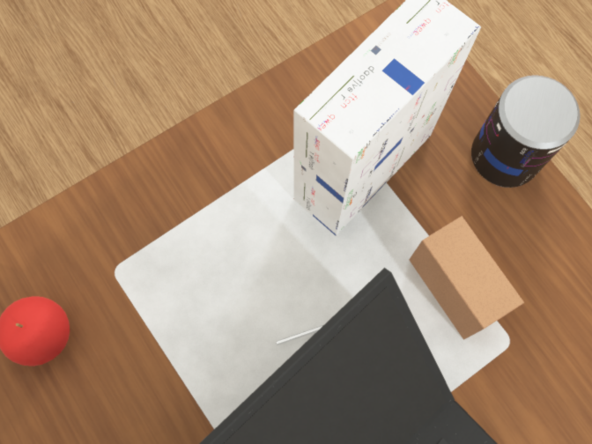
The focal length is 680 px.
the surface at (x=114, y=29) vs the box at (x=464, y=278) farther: surface at (x=114, y=29)
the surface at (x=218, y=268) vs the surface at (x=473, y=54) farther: surface at (x=473, y=54)
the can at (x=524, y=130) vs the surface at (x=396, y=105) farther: can at (x=524, y=130)
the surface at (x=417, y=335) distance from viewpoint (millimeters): 559
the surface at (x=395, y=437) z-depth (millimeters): 605
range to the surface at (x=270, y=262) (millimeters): 689
